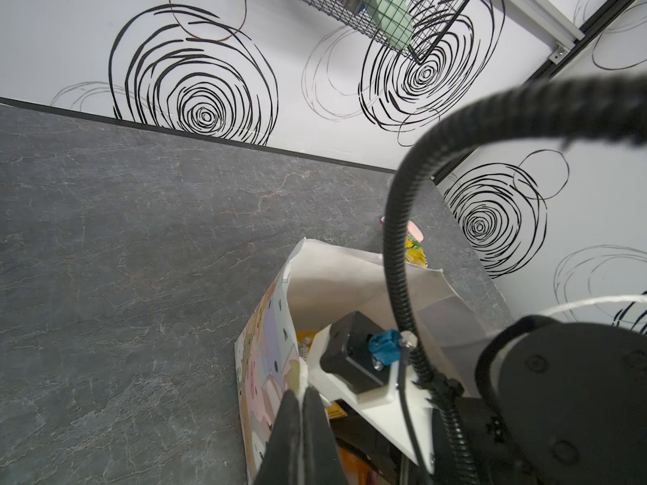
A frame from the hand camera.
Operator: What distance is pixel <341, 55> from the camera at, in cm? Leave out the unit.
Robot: 55.6
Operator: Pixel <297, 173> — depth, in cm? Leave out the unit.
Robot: 62.2
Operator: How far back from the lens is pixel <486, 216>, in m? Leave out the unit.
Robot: 0.859
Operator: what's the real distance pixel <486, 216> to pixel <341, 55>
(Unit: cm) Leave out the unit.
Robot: 61.1
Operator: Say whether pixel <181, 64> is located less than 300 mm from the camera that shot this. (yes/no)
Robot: no
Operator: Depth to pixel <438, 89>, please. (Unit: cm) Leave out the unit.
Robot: 69.6
